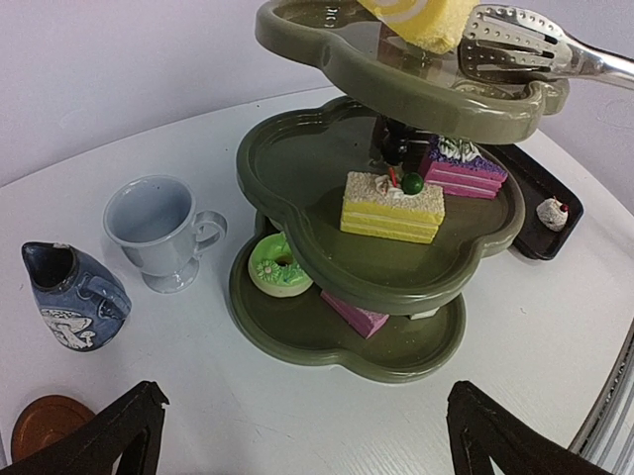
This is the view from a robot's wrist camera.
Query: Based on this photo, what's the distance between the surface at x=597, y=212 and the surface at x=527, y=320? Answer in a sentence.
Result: From the surface at x=597, y=212 to the surface at x=527, y=320 it is 15.2 inches.
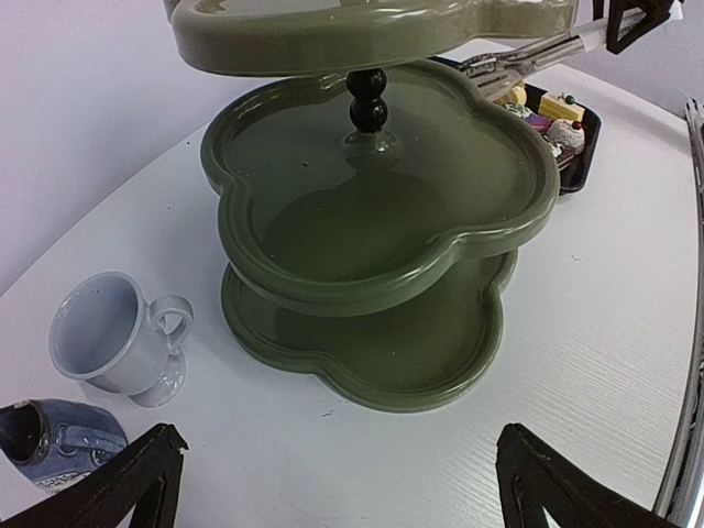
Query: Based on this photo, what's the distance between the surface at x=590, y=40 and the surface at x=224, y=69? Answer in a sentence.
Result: From the surface at x=590, y=40 to the surface at x=224, y=69 it is 14.4 inches.
